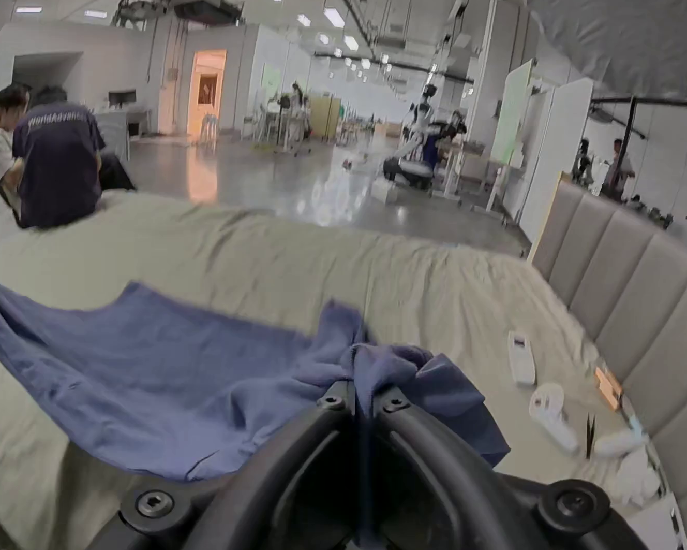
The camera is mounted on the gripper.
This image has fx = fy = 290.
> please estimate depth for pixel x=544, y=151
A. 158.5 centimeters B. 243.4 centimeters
B
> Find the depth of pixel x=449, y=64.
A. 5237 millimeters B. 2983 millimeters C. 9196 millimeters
A
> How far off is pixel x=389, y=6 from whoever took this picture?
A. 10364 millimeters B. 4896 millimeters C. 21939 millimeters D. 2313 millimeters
B
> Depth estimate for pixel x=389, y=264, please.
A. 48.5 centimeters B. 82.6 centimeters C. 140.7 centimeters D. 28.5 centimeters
B
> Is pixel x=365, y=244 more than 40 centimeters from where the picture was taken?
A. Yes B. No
A
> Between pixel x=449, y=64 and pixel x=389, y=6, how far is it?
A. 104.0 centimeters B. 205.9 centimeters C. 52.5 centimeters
B
